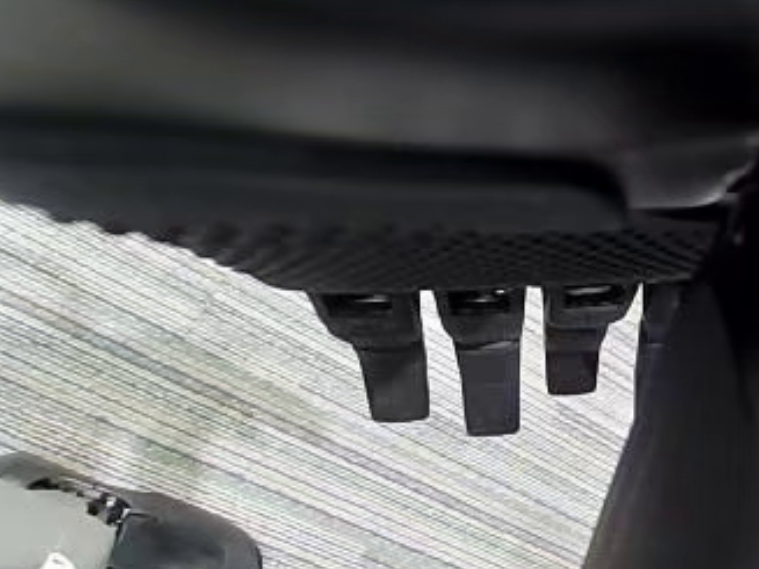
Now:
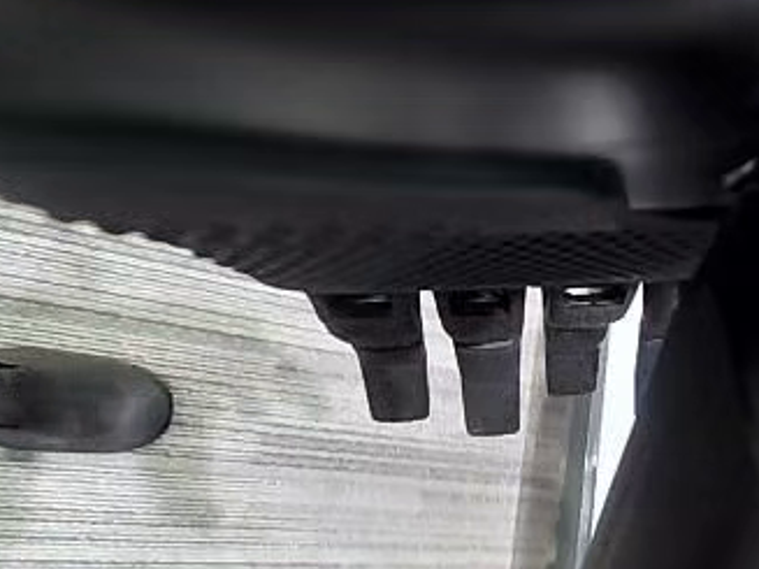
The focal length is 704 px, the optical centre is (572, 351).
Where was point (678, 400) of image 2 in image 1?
on the gripper
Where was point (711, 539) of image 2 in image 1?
on the gripper
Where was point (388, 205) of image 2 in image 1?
on the gripper
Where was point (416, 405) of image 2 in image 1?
on the gripper
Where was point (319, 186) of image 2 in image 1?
on the gripper
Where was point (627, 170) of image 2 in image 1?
on the gripper
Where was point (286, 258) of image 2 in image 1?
on the gripper
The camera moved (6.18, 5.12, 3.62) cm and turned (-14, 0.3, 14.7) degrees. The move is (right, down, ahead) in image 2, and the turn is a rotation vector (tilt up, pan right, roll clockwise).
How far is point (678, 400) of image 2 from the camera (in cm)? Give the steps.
Match in image 1: it moves with the camera, so can't triangulate
Estimated depth ≈ 6.7 cm
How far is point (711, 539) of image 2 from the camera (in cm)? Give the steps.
Match in image 1: it moves with the camera, so can't triangulate
Estimated depth ≈ 6.1 cm
